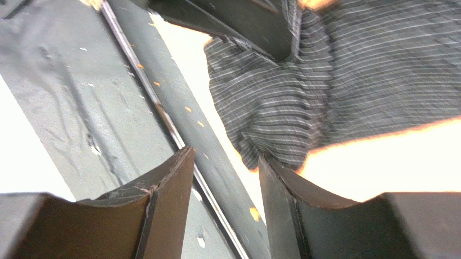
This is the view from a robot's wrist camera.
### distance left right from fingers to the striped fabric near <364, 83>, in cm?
Right by 8.8 centimetres.

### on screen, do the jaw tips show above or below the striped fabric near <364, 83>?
Below.

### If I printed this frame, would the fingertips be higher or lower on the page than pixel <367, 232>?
Higher.

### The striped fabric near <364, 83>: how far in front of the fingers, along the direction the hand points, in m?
0.034 metres.

